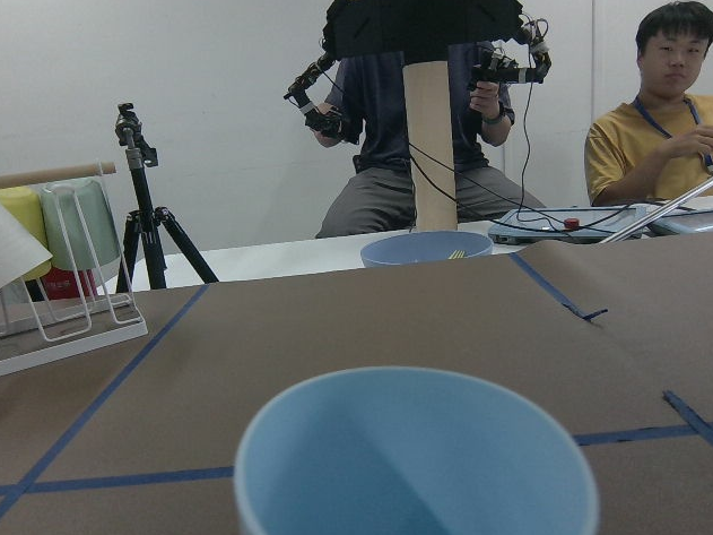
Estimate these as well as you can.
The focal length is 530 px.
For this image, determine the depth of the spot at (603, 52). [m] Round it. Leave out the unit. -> 2.44
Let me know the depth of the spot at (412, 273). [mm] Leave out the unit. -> 645
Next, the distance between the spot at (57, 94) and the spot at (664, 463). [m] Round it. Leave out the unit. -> 2.74
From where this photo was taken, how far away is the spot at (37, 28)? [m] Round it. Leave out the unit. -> 2.30
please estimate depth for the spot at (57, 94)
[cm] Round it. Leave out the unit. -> 238
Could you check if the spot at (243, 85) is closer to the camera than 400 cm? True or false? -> True
